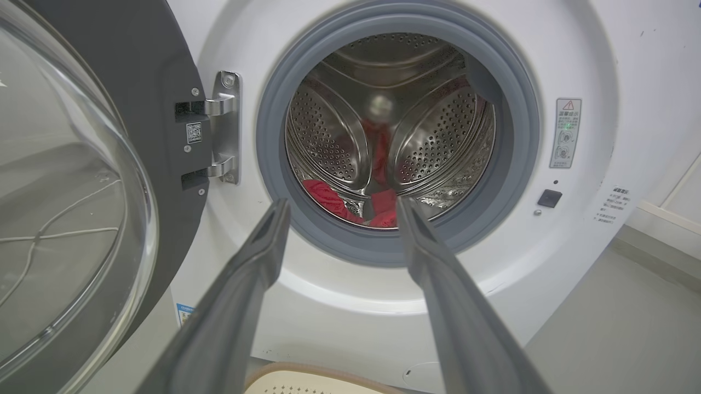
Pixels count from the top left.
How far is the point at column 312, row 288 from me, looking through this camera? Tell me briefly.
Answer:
That's 0.446 m.
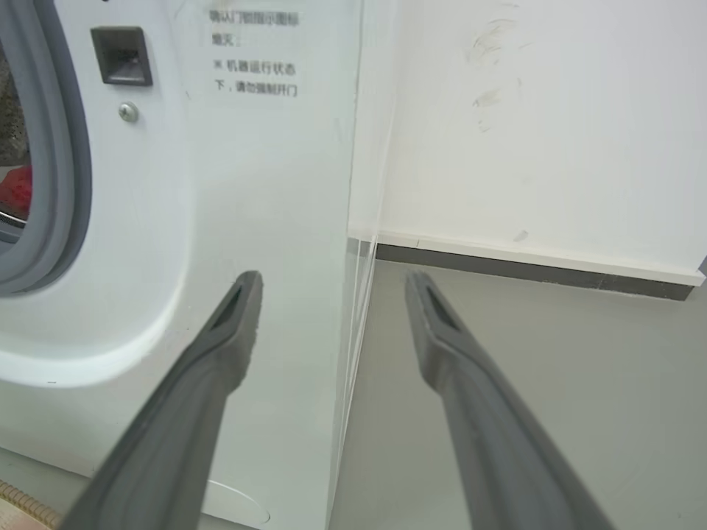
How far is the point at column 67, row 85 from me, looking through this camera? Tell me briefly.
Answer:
That's 0.153 m.
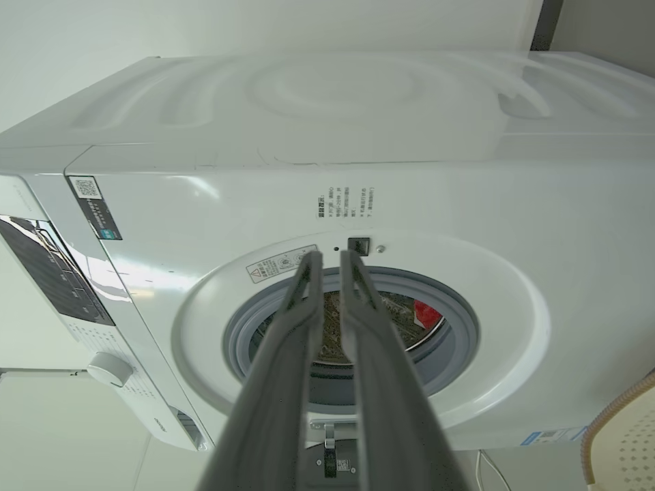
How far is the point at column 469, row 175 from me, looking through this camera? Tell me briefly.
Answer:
That's 0.281 m.
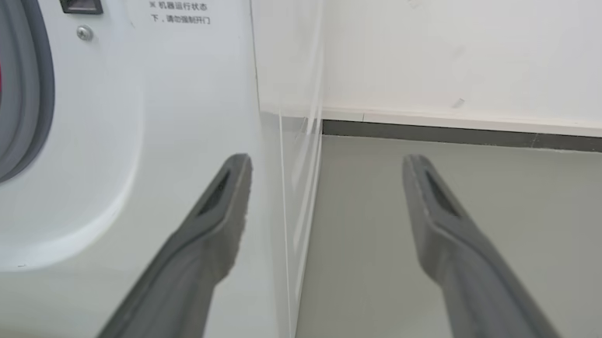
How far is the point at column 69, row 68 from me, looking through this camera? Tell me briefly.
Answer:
That's 0.240 m.
